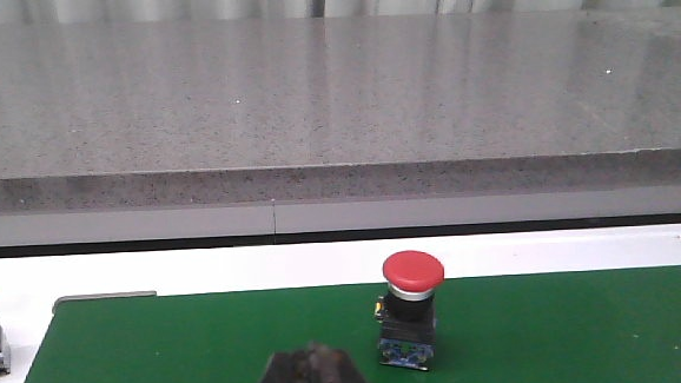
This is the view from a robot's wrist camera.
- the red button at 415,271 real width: 3.8 centimetres.
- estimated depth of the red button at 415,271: 36.5 centimetres.
